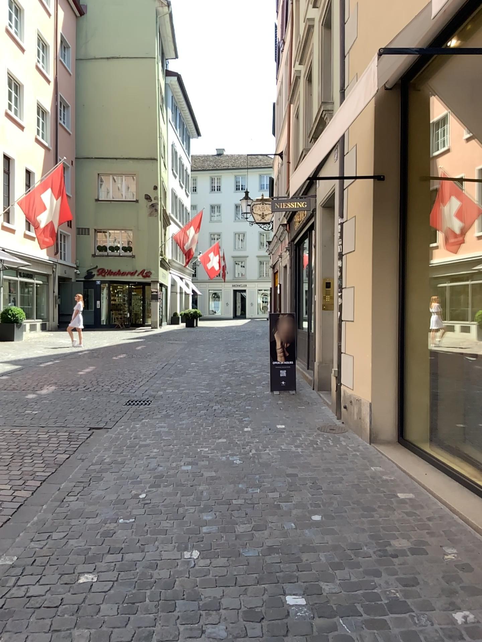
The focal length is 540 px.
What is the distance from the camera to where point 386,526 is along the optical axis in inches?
128

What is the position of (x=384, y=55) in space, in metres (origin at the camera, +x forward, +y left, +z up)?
(2.61, -0.69, 1.29)

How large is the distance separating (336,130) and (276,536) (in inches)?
96.5

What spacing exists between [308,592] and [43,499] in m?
2.12

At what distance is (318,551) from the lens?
9.61 feet

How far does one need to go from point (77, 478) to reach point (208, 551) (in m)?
1.63

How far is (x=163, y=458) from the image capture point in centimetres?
464

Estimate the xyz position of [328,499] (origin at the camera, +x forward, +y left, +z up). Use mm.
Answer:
(3695, -598, -1241)

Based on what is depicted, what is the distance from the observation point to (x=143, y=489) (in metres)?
3.95

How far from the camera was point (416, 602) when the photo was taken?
2439 mm

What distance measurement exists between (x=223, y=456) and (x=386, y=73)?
3283 mm

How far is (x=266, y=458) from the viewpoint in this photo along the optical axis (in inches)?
181

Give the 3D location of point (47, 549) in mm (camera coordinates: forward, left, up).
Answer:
(3023, 1095, -1298)

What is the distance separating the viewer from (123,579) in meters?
2.69

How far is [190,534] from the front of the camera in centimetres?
318

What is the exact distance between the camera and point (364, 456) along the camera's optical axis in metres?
4.59
